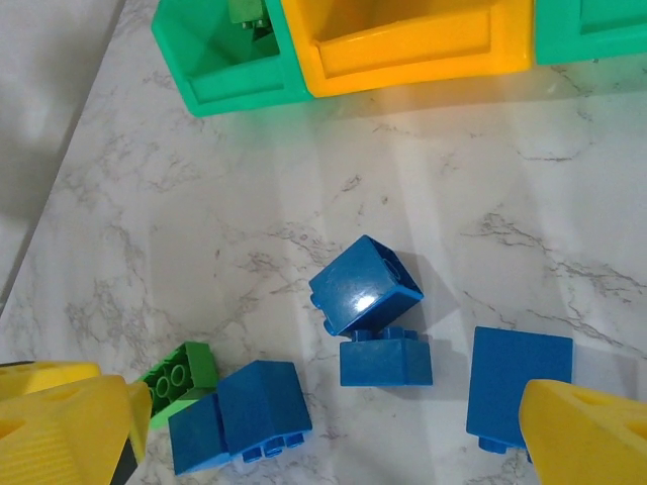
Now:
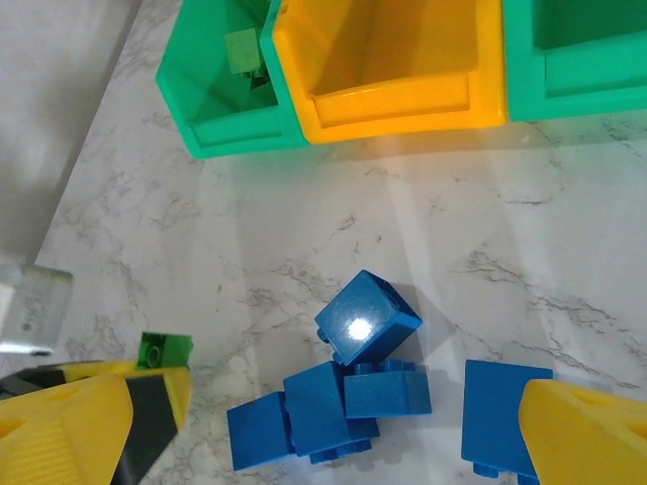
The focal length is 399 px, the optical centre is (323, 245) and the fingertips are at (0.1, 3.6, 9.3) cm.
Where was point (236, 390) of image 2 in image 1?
[232, 356]
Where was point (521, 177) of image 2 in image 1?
[544, 131]
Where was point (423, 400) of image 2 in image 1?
[423, 371]
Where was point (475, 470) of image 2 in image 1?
[481, 445]
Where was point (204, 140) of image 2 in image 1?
[203, 96]
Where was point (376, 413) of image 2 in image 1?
[373, 382]
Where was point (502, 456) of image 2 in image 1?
[511, 431]
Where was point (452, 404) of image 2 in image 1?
[456, 376]
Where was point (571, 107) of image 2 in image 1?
[609, 44]
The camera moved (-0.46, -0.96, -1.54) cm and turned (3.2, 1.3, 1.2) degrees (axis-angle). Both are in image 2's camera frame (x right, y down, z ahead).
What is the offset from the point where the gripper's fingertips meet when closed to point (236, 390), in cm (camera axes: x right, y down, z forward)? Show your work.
In image 1: (232, 356)
Lens distortion: small
With the camera's turn undone = (232, 356) rotated by (-3.2, -1.3, -1.2) degrees = (223, 383)
Parallax in x = 223 - 236 = -13 px
Pixels from centre = 223 - 323 = -100 px
Depth = (focal length * move right - pixels from centre * move ahead) / parallax = (399 * (-0.46) - (-100) * (-1.54)) / (-13) = (-183.54 - 154) / (-13) = -337.54 / (-13) = 26.0 cm
Right of the camera = (x - centre x) * depth / focal length = (236 - 323) * 26.0 / 399 = -5.7 cm
Down from the camera = (y - centre y) * depth / focal length = (390 - 245) * 26.0 / 399 = 9.4 cm
From the fingertips = (right, down, depth) - fingertips = (-5.7, 9.4, 26.0) - (0.1, 3.6, 9.3) = (-5.8, 5.8, 16.7) cm
Would the fingertips close on that exact spot? no
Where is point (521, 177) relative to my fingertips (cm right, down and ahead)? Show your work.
In image 1: (544, 131)
Lens distortion: small
With the camera's turn undone = (544, 131) rotated by (-3.2, -1.3, -1.2) degrees = (527, 152)
Parallax in y = 152 - 177 = -25 px
Pixels from centre = 152 - 245 = -93 px
Depth = (focal length * move down - pixels from centre * move ahead) / parallax = (399 * (-0.96) - (-93) * (-1.54)) / (-25) = (-383.04 - 143.22) / (-25) = -526.26 / (-25) = 21.1 cm
Right of the camera = (x - centre x) * depth / focal length = (521 - 323) * 21.1 / 399 = 10.5 cm
Down from the camera = (y - centre y) * depth / focal length = (177 - 245) * 21.1 / 399 = -3.6 cm
From the fingertips = (right, down, depth) - fingertips = (10.5, -3.6, 21.1) - (0.1, 3.6, 9.3) = (10.4, -7.2, 11.8) cm
Would the fingertips close on that exact spot? no
